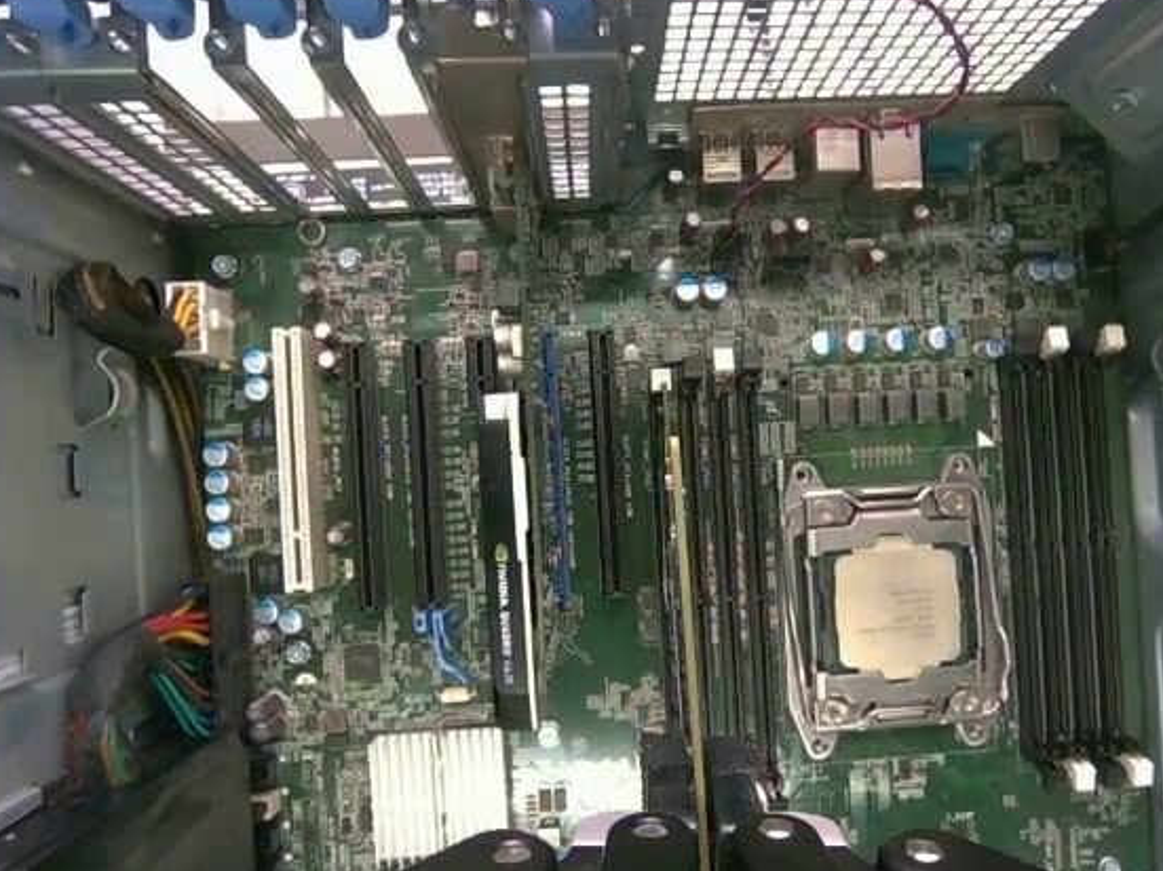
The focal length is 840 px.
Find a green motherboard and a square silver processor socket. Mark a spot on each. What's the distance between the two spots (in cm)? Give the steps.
Green motherboard: at (606, 715), depth: about 28.6 cm
Square silver processor socket: at (895, 610), depth: about 28.5 cm
Offset in the image plane: about 10.5 cm
Depth offset = 28.6 - 28.5 = 0.1 cm
Total distance = sqrt(offset in the image plane^2 + depth offset^2) = sqrt(10.5^2 + 0.1^2) = 10.5 cm
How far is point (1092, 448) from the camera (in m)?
0.294
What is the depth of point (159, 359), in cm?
26.0
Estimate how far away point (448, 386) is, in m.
0.286
